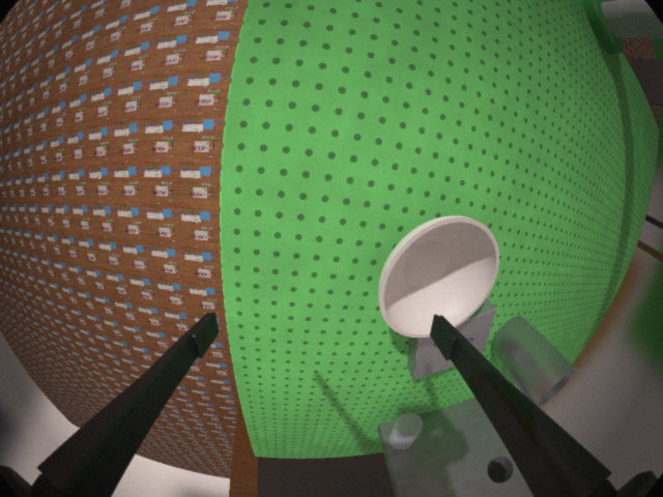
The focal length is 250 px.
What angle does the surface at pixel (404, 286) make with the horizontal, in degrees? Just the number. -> 32
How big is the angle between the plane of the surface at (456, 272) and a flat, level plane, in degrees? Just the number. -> 35
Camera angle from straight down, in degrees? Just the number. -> 25
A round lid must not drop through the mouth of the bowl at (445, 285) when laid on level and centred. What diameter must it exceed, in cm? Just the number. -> 8.4
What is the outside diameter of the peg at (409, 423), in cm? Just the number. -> 3.3
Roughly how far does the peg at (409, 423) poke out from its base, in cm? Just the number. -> 5.0
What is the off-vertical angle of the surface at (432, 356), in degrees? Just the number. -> 90
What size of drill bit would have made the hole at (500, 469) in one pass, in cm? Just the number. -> 4.2
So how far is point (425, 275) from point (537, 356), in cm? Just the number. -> 15.5
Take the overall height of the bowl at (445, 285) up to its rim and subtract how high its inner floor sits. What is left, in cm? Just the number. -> 2.8
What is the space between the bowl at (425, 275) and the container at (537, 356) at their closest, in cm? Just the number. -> 10.4
